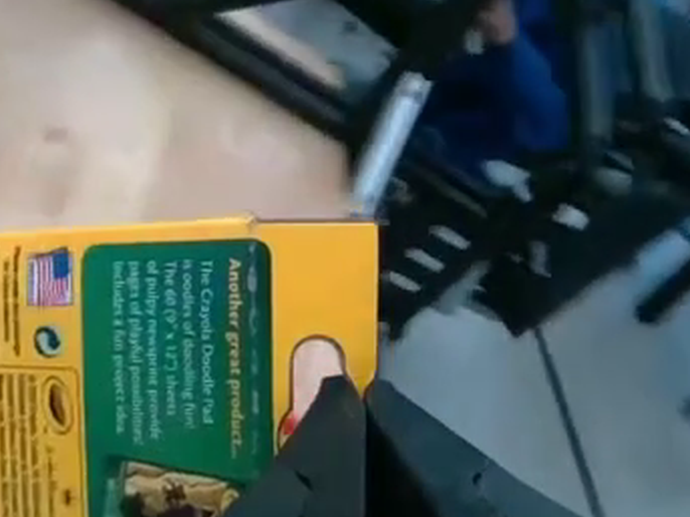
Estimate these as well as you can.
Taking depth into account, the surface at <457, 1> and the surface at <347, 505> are 61.2 centimetres apart.
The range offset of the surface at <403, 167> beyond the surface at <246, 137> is 14.1 centimetres.
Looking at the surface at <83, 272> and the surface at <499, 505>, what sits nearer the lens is the surface at <499, 505>.
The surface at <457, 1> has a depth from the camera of 60.9 centimetres.
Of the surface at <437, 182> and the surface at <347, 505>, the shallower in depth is the surface at <347, 505>.
